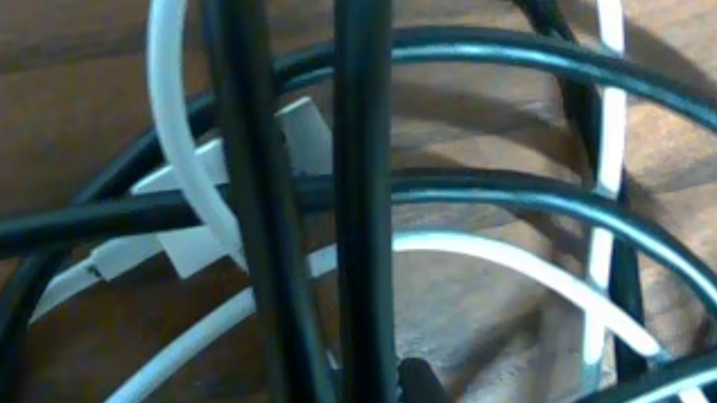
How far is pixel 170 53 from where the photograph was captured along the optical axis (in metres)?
0.084

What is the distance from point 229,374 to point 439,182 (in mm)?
39

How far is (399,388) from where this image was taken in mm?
86

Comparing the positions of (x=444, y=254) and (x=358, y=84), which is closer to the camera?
(x=358, y=84)

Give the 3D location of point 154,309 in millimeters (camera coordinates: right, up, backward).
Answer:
(-27, -14, -98)

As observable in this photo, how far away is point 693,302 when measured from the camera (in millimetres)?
124

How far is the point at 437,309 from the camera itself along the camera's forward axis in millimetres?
110

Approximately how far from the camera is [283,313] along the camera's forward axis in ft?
0.265

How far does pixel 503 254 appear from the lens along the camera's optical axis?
104 mm

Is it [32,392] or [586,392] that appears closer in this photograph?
[32,392]

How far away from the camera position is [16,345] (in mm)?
92

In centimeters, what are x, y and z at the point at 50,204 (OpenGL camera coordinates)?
(-3.9, 0.0, -9.2)

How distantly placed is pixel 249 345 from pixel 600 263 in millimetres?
54

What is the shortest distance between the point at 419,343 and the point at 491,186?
1.05 inches

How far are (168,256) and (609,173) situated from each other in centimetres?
6.5

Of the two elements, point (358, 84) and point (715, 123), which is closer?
point (358, 84)

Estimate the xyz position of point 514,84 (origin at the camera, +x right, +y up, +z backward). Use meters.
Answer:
(0.023, 0.018, -0.110)

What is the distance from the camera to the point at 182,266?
0.098 metres

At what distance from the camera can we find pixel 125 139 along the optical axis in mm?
94

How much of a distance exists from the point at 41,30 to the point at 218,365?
49mm
